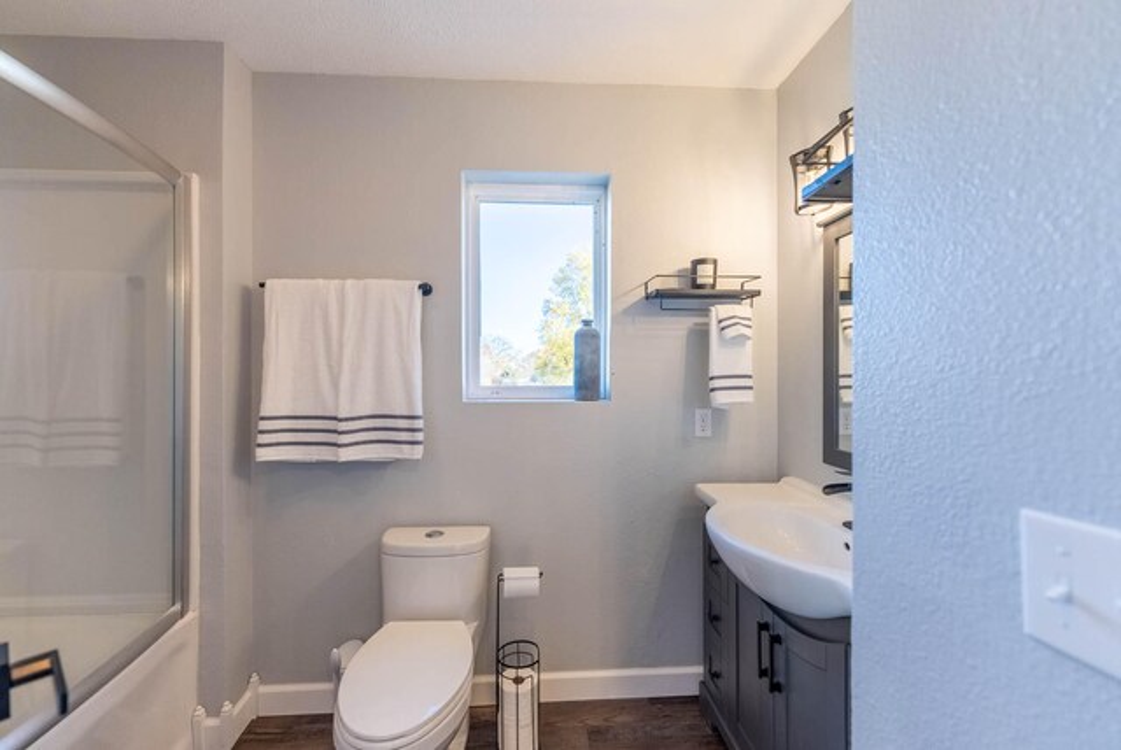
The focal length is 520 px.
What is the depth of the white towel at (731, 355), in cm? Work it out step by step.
Opposite edges: (728, 304), (731, 405)
Actual size: about 36.9 cm
Size in pixels = sqrt((731 - 728)^2 + (405 - 304)^2) = 101 px
Distance = focal length * actual size / size in pixels = 520 * 36.9 / 101 = 190.0 cm
